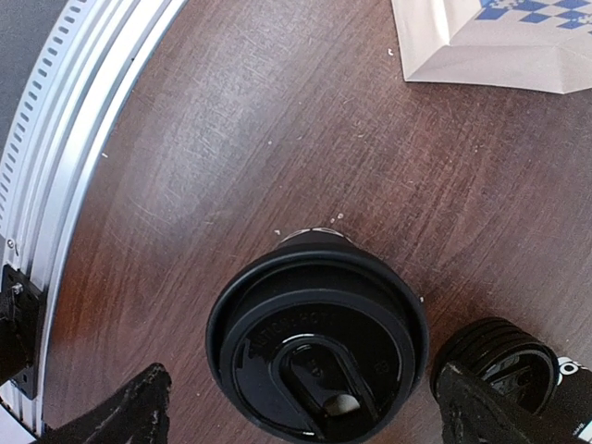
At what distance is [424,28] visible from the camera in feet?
0.464

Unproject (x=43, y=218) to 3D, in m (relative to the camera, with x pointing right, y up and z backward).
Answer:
(-0.240, 0.001, -0.225)

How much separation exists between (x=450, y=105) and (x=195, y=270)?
0.728ft

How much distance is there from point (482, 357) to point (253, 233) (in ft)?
0.585

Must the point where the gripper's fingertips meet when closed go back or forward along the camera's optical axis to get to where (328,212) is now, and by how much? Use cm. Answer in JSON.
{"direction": "forward", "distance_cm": 12.1}

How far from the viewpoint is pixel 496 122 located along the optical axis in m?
0.196

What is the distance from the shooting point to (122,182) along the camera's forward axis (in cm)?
21.7

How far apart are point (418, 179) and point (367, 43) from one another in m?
0.103

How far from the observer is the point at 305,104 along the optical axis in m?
0.202

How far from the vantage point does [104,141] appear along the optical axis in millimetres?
212

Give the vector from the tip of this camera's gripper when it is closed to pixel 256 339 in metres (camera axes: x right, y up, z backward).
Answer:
(-0.016, 0.016, -0.005)

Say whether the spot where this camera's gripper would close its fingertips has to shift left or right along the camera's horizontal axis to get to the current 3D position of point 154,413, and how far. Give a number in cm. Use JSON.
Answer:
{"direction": "left", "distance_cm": 4.8}

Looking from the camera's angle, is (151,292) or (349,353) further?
(151,292)

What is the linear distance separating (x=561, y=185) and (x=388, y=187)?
16.1cm

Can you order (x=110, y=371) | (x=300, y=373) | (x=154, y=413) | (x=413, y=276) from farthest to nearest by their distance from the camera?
(x=110, y=371)
(x=413, y=276)
(x=300, y=373)
(x=154, y=413)

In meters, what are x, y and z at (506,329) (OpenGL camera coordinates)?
(0.147, -0.078, -0.181)

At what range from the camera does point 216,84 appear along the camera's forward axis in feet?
0.661

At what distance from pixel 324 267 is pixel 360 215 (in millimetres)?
119

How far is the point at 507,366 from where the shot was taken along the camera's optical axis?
0.578ft

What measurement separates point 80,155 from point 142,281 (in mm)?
118

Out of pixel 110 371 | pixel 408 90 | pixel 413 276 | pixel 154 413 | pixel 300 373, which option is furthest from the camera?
pixel 110 371

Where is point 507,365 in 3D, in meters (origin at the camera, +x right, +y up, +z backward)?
(0.149, -0.105, -0.176)

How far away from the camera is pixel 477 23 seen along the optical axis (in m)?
0.096

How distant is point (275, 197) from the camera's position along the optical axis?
0.213m

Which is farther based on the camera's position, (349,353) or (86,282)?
(86,282)

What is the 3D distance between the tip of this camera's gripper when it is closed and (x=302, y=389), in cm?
1.1
